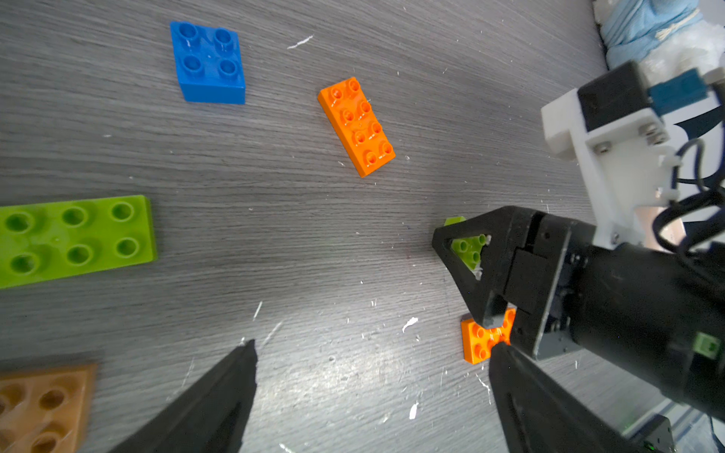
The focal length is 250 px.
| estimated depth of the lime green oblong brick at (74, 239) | 11.2 cm |
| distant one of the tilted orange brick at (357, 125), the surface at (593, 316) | the tilted orange brick at (357, 125) |
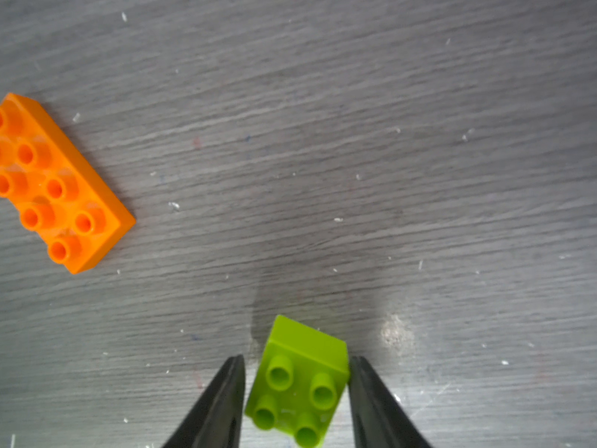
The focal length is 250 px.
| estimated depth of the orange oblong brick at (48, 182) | 9.7 cm |
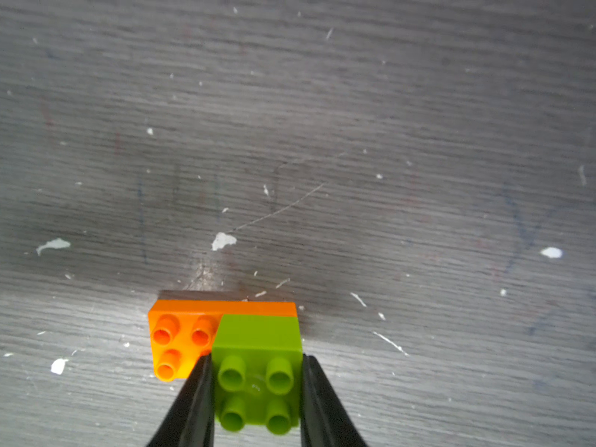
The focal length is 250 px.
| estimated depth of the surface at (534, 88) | 9.9 cm |
